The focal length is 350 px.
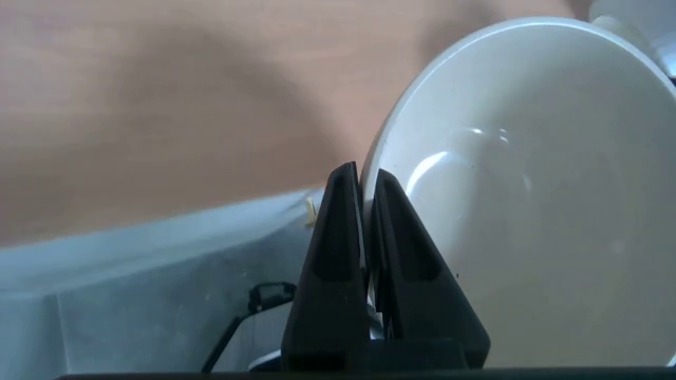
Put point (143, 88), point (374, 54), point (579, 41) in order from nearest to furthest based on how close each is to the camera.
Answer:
point (579, 41), point (143, 88), point (374, 54)

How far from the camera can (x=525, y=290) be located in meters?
0.167

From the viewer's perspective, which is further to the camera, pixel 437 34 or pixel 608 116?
pixel 437 34

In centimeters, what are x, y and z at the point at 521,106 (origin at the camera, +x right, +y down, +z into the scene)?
(8.6, -4.1, 15.9)

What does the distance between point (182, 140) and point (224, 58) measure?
0.198 feet

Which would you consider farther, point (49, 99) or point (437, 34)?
point (437, 34)

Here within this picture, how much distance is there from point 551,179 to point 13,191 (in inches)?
10.07

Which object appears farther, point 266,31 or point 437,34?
point 437,34

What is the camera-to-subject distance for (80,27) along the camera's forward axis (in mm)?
179

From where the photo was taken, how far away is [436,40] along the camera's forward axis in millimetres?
317

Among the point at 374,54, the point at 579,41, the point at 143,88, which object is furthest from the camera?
the point at 374,54

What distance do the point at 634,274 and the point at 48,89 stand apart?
286 mm

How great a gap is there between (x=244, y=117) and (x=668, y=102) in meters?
0.205

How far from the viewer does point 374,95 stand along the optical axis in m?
0.266

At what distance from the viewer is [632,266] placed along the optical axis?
0.497 feet

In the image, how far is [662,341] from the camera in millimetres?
133

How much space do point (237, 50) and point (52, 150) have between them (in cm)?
11.6

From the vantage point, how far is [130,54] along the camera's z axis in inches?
7.38

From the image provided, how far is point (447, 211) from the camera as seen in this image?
0.175 metres

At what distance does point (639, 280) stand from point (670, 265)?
0.012 meters

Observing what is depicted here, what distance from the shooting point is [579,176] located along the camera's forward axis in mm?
166

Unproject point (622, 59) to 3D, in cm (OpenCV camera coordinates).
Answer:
(11.1, -5.2, 13.2)

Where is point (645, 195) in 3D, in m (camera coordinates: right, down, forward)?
(0.137, 0.001, 0.151)
